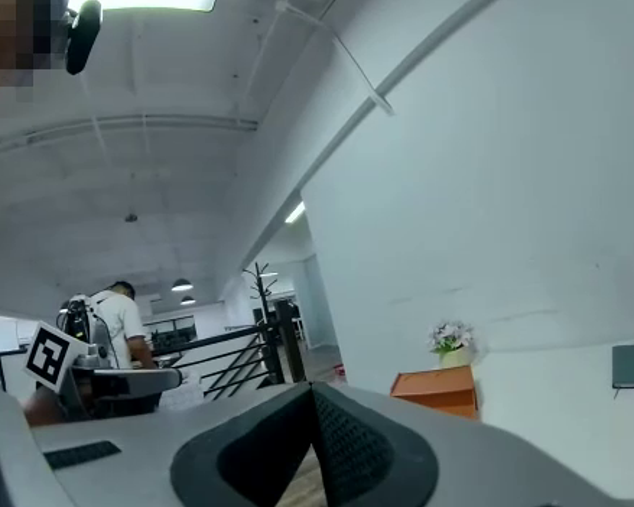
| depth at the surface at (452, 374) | 22 inches |
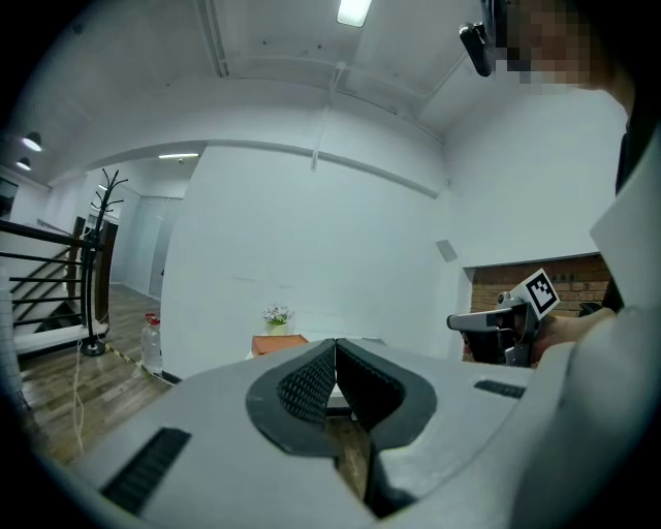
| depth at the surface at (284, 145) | 43 inches |
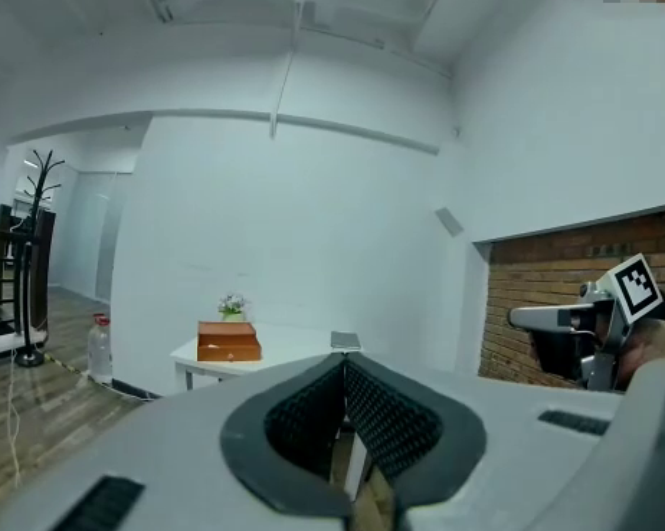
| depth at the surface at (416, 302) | 57 inches |
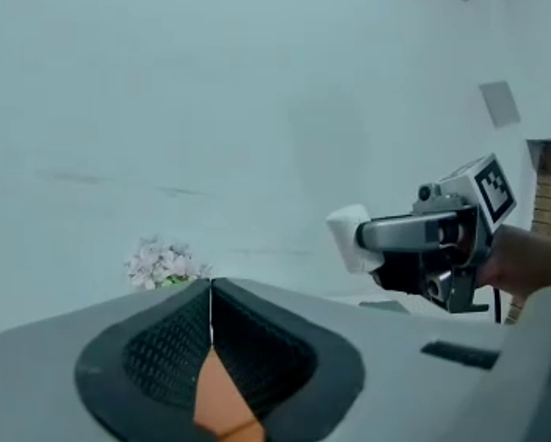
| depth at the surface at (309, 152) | 27 inches |
